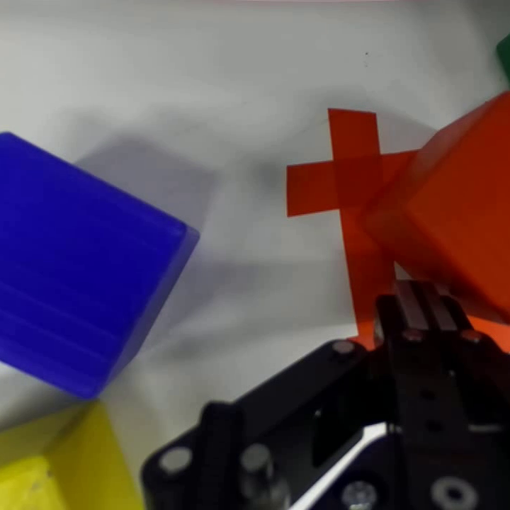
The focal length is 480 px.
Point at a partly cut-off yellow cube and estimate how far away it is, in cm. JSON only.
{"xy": [47, 466], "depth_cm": 11.6}
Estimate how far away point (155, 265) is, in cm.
12.0
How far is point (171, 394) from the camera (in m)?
0.168
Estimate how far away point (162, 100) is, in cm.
16.9
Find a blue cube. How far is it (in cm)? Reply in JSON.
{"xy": [47, 270], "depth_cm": 11.5}
